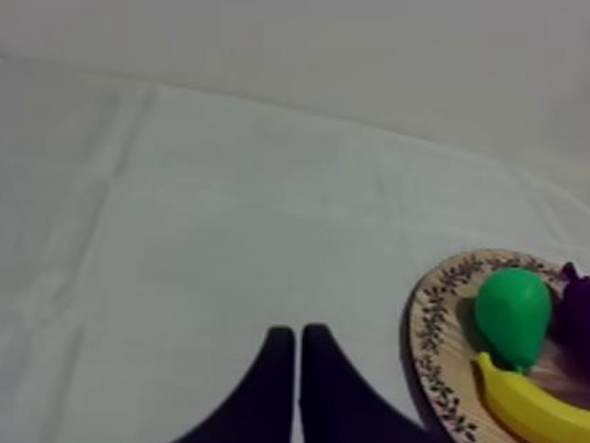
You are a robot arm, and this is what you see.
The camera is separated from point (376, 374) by 37 cm.
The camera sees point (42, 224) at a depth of 39 cm.
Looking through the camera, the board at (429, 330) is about 40 cm away.
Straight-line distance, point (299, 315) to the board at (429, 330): 11 cm.
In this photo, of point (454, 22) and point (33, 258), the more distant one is point (454, 22).
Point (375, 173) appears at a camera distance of 60 cm.
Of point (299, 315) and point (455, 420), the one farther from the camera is point (299, 315).
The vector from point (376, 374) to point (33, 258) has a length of 27 cm.
